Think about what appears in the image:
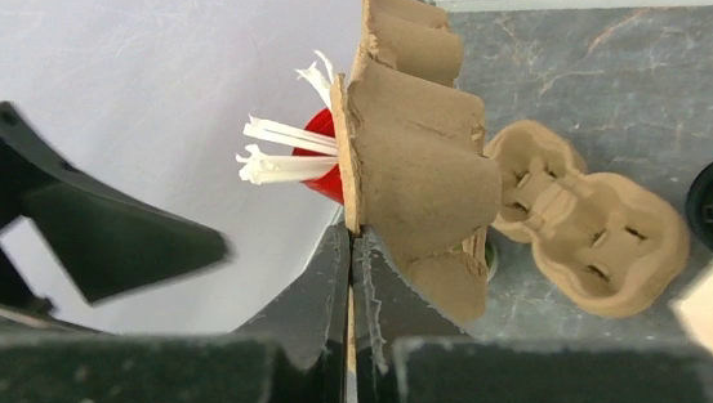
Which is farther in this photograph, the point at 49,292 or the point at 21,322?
the point at 49,292

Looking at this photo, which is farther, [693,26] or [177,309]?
[177,309]

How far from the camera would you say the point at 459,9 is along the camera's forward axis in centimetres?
81.6

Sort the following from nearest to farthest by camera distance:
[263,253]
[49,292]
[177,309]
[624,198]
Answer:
[624,198] → [49,292] → [177,309] → [263,253]

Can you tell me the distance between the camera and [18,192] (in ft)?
0.781

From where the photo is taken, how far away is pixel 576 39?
64.0 cm

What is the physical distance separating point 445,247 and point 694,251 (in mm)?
390

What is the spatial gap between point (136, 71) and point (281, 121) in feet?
0.712

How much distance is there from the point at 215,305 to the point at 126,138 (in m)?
0.285

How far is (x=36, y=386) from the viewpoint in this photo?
0.108 feet

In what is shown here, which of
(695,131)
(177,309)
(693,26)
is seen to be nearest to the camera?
(695,131)

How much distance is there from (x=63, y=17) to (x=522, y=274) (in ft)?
1.916

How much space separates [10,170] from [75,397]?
24.2cm

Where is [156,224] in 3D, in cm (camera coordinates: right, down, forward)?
(-8.7, 1.0, 24.2)

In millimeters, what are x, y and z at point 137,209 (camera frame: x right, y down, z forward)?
(-94, 3, 241)

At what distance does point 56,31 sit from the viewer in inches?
24.66

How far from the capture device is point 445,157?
0.547 ft

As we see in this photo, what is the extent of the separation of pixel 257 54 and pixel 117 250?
1.882 feet

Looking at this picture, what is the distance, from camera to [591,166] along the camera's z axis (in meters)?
0.565

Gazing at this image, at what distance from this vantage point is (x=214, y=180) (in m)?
0.787

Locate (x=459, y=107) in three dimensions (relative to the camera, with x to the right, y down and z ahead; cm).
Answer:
(3.5, -3.2, 18.7)

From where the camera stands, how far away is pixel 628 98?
22.24 inches

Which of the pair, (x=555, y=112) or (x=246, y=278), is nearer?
(x=555, y=112)
